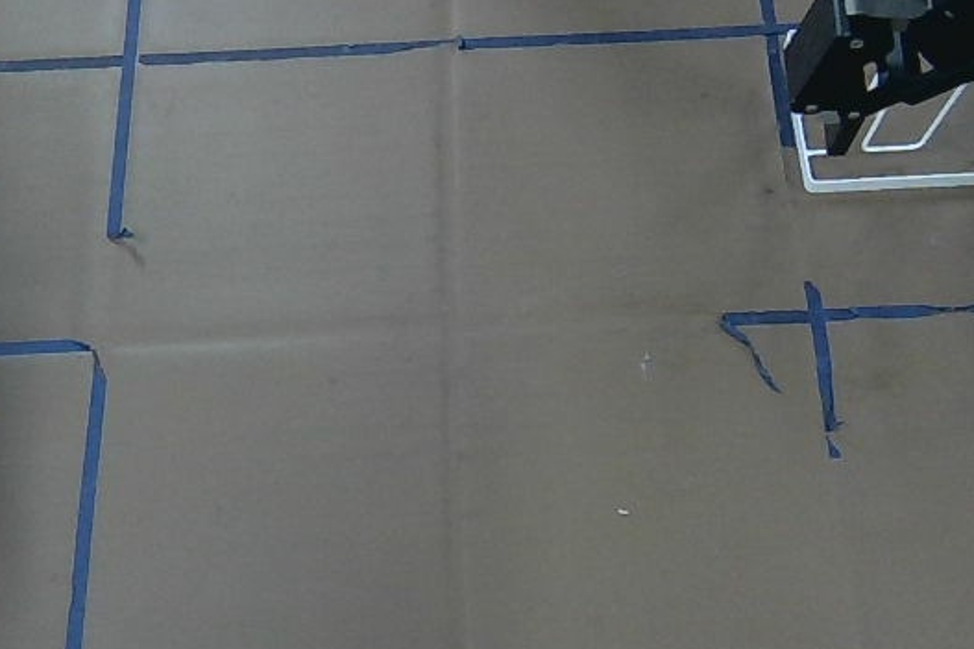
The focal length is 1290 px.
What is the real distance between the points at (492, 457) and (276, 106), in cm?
32.2
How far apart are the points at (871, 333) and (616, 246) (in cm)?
18.1
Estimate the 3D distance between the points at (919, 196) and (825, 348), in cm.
14.0
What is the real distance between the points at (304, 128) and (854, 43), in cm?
55.8
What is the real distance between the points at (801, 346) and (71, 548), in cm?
49.8
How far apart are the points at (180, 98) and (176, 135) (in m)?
0.039
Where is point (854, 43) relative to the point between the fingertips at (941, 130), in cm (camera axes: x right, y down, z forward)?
-6.8, -1.5, -9.3
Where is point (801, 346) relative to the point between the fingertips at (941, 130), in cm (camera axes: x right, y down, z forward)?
3.2, 9.1, 31.4
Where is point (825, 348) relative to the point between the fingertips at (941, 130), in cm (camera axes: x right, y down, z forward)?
4.8, 9.2, 31.4
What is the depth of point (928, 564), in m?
0.801
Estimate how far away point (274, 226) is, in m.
0.929
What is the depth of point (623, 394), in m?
0.860
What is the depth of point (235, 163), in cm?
95.0
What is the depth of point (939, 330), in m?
0.866
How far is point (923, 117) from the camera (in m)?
0.929
